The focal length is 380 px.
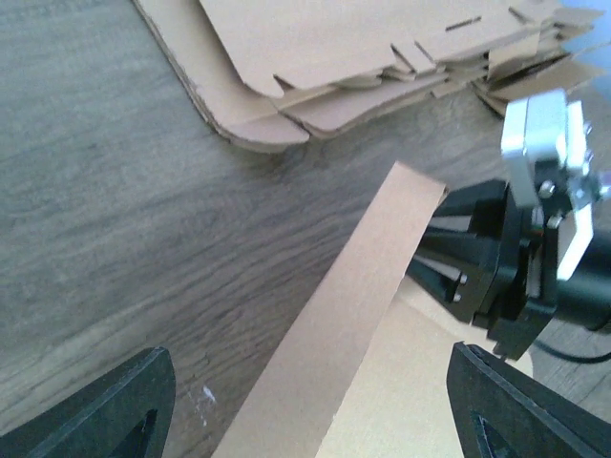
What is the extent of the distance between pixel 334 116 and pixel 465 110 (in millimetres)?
185

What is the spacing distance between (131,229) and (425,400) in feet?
0.845

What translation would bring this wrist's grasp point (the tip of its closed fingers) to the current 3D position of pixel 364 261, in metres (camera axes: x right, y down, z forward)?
(0.023, -0.022, 0.068)

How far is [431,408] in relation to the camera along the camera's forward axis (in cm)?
28.8

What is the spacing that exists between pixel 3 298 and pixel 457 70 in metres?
0.435

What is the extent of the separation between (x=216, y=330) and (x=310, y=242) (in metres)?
0.101

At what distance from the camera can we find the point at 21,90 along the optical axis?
28.5 cm

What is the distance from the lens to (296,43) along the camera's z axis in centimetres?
34.3

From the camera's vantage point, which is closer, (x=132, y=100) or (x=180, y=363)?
(x=180, y=363)

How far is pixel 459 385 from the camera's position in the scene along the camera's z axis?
0.291ft

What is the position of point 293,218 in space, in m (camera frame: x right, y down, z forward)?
(-0.013, -0.011, 0.312)

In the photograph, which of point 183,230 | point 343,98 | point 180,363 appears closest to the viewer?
point 180,363

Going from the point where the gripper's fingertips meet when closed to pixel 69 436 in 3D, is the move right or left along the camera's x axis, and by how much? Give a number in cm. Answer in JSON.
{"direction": "left", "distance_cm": 3.7}

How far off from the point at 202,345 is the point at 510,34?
17.07 inches

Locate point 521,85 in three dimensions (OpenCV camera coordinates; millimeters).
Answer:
(231, -160, 402)

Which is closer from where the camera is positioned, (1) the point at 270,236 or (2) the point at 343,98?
(1) the point at 270,236

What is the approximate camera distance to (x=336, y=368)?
0.467 ft

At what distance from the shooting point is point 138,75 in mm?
318

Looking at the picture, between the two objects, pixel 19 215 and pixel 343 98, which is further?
pixel 343 98

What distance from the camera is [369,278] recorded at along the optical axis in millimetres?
160

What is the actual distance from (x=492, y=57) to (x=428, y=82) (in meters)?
0.111

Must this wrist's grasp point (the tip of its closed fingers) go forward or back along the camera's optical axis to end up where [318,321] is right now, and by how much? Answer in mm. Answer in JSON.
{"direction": "forward", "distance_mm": 56}

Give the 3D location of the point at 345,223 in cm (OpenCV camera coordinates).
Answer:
(3.1, -0.7, 32.4)

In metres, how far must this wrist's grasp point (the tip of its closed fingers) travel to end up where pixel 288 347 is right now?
0.053

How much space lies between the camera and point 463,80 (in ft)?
1.284

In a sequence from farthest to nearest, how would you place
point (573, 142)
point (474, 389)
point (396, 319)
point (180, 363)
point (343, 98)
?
1. point (343, 98)
2. point (396, 319)
3. point (180, 363)
4. point (573, 142)
5. point (474, 389)

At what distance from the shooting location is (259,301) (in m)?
0.280
